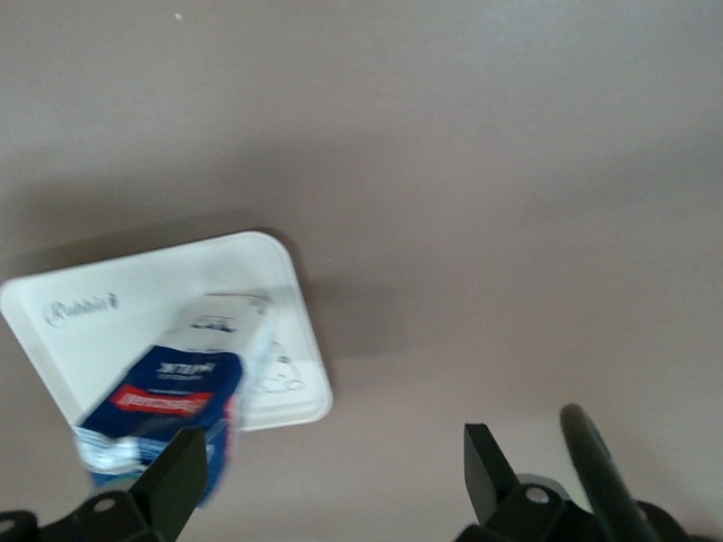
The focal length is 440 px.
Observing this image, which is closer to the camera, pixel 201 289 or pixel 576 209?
pixel 576 209

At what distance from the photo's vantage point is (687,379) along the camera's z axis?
17.28 inches

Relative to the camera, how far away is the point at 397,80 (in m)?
0.34

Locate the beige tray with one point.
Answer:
(170, 294)

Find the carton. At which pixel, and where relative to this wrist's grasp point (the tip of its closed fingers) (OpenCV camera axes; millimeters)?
(158,407), offset (-115, 23, 102)

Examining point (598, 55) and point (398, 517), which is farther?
point (398, 517)

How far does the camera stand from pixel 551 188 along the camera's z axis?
1.219 feet

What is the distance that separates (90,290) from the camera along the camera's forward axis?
0.43 meters

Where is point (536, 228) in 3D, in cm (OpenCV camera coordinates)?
(15.2, -3.9, 38.6)

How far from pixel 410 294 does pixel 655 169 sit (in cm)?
23.2

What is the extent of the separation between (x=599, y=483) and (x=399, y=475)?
0.46 m

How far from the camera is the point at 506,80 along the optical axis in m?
0.34

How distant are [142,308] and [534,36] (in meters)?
0.42

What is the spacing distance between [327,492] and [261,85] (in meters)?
0.46

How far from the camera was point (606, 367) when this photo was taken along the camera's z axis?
17.26 inches

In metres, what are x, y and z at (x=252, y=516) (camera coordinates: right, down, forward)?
(-0.143, 0.311, 0.553)

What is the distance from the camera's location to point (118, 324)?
44.1 cm

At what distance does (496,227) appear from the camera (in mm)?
388

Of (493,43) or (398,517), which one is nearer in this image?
(493,43)
